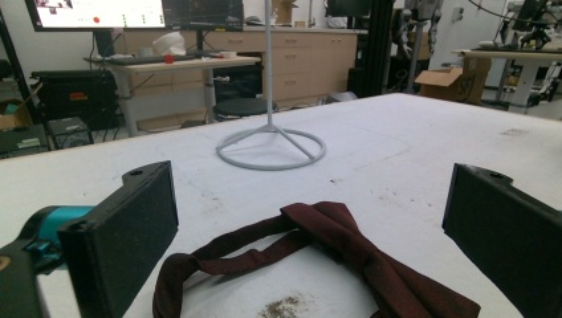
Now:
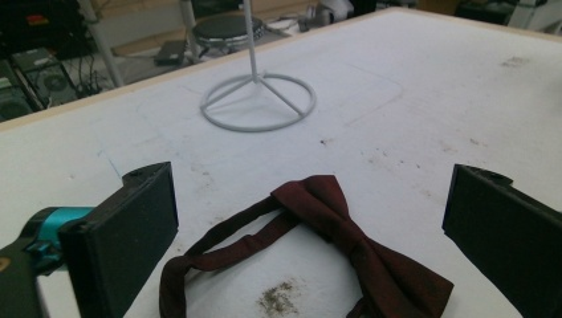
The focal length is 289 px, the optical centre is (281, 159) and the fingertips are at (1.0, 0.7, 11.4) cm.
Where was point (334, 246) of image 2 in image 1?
[345, 267]
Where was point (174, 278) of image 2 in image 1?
[173, 273]
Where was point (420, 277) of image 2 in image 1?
[441, 294]
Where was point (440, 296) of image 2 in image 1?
[466, 315]
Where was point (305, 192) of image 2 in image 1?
[315, 211]
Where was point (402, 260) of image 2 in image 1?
[419, 276]
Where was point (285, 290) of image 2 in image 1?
[291, 305]
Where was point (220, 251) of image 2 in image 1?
[224, 260]
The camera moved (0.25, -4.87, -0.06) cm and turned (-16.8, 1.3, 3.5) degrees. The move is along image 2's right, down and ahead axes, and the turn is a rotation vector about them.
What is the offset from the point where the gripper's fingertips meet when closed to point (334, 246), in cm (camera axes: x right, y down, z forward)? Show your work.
Match in image 1: (345, 267)
Lens distortion: small
Corrected for the turn = (345, 267) rotated by (16.8, -1.3, -3.5) degrees = (338, 174)
Parallax in y = 174 − 246 = -72 px
Pixels from centre = 174 − 159 = 15 px
Depth = (focal length × move down − pixels from centre × move ahead) / parallax = (289 × (-4.87) − 15 × (-0.06)) / (-72) = (-1407.43 − (-0.9)) / (-72) = -1406.53 / (-72) = 19.5 cm
Right of the camera = (x − centre x) × depth / focal length = (334 − 281) × 19.5 / 289 = 3.6 cm
Down from the camera = (y − centre y) × depth / focal length = (246 − 159) × 19.5 / 289 = 5.9 cm
From the fingertips = (right, down, depth) − fingertips = (3.6, 5.9, 19.5) − (1.0, 0.7, 11.4) = (2.6, 5.2, 8.1) cm
Between the fingers? no
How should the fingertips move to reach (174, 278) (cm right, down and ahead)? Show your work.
Match in image 1: (173, 273)
Lens distortion: small
Corrected for the turn = (173, 273) rotated by (16.8, -1.3, -3.5) degrees = (178, 189)
Parallax in y = 189 − 278 = -89 px
Pixels from centre = 189 − 159 = 30 px
Depth = (focal length × move down − pixels from centre × move ahead) / parallax = (289 × (-4.87) − 30 × (-0.06)) / (-89) = (-1407.43 − (-1.8)) / (-89) = -1405.63 / (-89) = 15.8 cm
Right of the camera = (x − centre x) × depth / focal length = (174 − 281) × 15.8 / 289 = -5.8 cm
Down from the camera = (y − centre y) × depth / focal length = (278 − 159) × 15.8 / 289 = 6.5 cm
From the fingertips = (right, down, depth) − fingertips = (-5.8, 6.5, 15.8) − (1.0, 0.7, 11.4) = (-6.8, 5.8, 4.4) cm
Between the fingers? no
